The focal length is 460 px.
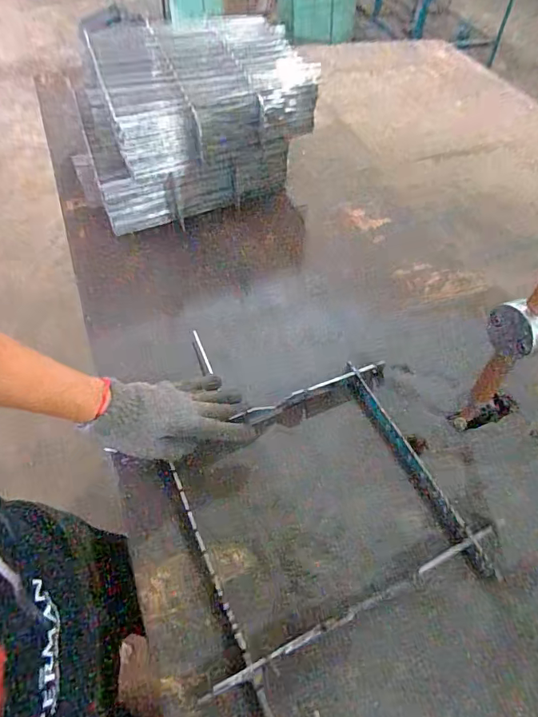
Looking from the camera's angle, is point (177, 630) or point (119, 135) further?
point (119, 135)

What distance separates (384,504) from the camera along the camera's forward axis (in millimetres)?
543

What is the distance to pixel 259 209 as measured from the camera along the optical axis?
89.7 centimetres

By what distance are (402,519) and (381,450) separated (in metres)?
0.092

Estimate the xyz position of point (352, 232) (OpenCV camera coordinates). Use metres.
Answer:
(0.161, -0.240, 0.879)

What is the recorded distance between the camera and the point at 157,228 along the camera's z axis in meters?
0.861

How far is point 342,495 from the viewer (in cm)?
55.7

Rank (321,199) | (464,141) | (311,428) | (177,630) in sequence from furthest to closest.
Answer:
(464,141)
(321,199)
(311,428)
(177,630)

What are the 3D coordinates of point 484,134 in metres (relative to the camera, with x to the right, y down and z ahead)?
(0.519, -0.536, 1.098)

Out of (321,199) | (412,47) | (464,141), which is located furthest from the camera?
(412,47)

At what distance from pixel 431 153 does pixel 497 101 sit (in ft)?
1.171

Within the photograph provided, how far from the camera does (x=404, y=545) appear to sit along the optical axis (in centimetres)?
50.7

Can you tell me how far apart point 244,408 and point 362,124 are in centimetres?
83.5

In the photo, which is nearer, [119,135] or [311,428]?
[311,428]

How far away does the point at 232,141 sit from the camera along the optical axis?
0.821m

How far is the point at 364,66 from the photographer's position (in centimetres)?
130.1

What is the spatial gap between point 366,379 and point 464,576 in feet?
0.922

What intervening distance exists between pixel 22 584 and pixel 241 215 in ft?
2.398

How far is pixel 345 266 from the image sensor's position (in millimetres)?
829

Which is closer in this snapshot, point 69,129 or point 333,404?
point 333,404

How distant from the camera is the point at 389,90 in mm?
1221

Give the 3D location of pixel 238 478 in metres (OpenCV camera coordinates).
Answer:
(-0.037, 0.149, 0.565)

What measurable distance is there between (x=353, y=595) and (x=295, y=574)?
0.067 metres
